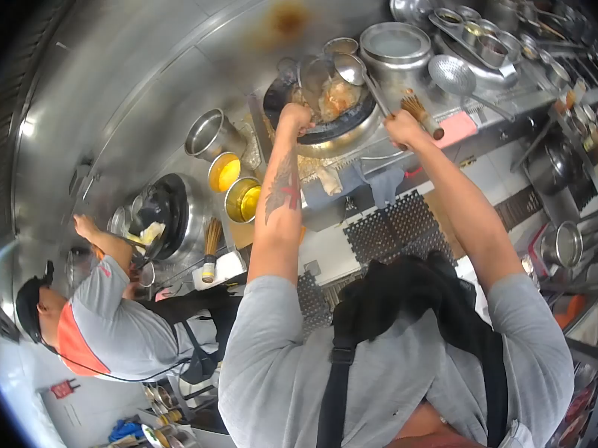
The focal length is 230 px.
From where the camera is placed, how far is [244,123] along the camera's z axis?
3.379ft

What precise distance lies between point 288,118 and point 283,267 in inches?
11.76

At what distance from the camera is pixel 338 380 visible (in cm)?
18.5

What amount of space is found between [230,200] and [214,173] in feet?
0.490

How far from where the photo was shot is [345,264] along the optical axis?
4.807 ft

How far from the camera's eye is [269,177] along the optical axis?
0.407 metres

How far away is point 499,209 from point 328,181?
1346 millimetres

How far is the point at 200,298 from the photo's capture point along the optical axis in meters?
0.862

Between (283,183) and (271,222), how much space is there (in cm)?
7.3

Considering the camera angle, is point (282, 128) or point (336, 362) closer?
point (336, 362)

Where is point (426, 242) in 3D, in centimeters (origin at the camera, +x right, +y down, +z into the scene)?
(80.5, 11.3, 129.1)

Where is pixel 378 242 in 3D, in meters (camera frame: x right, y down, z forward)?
(0.512, 0.120, 1.417)

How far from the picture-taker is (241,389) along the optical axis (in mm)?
182

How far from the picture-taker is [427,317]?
0.266 meters

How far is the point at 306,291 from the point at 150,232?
42.20 inches

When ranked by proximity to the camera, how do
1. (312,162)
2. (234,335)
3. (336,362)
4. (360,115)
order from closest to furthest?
1. (336,362)
2. (234,335)
3. (360,115)
4. (312,162)

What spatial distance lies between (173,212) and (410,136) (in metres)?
1.085

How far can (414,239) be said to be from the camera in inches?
52.27

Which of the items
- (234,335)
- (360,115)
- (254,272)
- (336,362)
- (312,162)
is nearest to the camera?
(336,362)

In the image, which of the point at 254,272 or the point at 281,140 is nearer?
the point at 254,272

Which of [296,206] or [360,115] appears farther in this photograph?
[360,115]

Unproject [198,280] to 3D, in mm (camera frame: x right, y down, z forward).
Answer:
(-449, 245, 927)

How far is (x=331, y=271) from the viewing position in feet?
4.913
